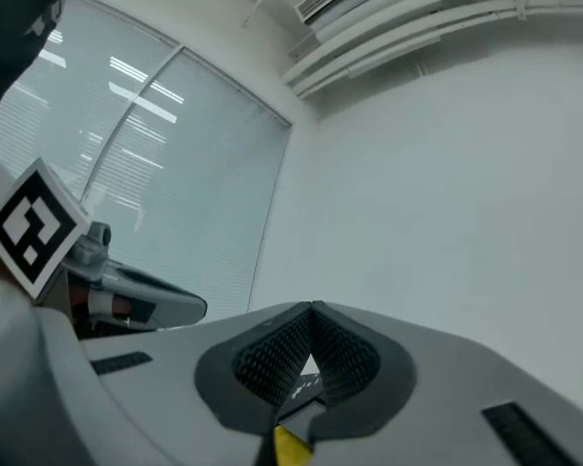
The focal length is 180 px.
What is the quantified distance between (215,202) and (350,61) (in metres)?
1.518

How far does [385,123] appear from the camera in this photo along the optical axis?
1064 mm

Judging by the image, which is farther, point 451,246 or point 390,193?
point 390,193

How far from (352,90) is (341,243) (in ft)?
5.230

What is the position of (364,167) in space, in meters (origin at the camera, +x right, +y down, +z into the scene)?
(0.497, -0.446, 1.117)

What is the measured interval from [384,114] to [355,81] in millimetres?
791

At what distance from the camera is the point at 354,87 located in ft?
4.739

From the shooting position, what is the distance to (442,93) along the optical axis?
75.8cm

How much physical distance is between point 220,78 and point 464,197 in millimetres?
1762

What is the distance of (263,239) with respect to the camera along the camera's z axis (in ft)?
4.166

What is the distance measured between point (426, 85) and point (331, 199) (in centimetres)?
116.9

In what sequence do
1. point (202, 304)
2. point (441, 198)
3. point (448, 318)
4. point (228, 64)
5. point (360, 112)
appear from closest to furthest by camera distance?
point (202, 304)
point (448, 318)
point (441, 198)
point (228, 64)
point (360, 112)

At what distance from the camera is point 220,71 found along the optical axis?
1.014 metres

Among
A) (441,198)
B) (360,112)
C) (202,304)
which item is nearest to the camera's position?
(202,304)

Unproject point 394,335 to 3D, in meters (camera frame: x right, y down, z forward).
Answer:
(0.041, 0.044, 0.063)

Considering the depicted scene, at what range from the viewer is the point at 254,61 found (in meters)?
1.192

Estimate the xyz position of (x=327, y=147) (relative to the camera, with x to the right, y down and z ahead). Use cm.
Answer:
(30.8, -75.9, 146.2)

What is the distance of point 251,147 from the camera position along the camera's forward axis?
1.251 meters

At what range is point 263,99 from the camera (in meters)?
1.246

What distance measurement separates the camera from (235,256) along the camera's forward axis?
3.801 feet

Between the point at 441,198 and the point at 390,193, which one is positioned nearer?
the point at 441,198

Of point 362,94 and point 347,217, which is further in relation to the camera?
point 362,94

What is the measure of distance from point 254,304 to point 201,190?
2.612 feet
